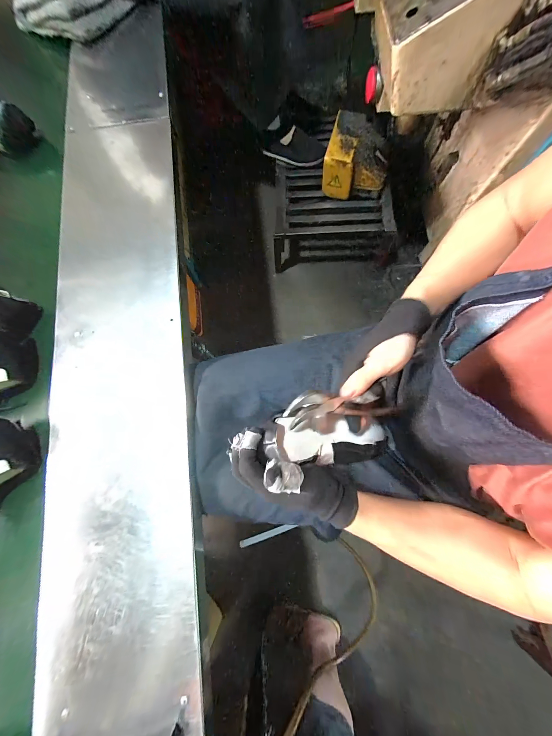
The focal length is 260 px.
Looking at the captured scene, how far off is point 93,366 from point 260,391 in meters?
0.321

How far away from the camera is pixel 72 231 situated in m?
0.485

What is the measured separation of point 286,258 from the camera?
1209 mm

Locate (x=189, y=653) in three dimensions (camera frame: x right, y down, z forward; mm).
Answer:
(-116, 383, 354)

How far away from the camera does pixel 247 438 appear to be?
295mm

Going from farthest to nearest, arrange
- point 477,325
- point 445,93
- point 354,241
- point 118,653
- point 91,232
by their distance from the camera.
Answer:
point 354,241 → point 445,93 → point 91,232 → point 118,653 → point 477,325

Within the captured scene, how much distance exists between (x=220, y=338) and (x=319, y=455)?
0.922 meters

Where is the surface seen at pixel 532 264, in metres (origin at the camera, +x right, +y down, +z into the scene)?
(0.222, -0.090, 0.228)

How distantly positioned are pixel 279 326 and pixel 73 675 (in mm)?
1136

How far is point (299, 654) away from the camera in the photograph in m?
0.818

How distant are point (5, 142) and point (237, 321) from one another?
80.7 centimetres

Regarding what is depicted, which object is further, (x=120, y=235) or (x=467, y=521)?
(x=120, y=235)

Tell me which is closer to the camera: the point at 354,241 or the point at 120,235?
the point at 120,235

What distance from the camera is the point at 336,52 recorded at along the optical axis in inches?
37.53

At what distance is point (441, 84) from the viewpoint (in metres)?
0.555

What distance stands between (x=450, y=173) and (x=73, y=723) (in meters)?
1.588

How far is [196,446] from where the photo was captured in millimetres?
437

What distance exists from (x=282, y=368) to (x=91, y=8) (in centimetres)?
91.9

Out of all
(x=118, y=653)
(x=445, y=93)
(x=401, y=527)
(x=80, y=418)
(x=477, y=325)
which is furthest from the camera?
(x=445, y=93)

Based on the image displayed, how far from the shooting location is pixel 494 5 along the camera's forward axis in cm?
45.6

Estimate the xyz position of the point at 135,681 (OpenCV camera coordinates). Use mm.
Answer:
(-184, 411, 346)

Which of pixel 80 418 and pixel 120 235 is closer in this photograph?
pixel 80 418

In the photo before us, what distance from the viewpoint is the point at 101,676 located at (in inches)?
13.67
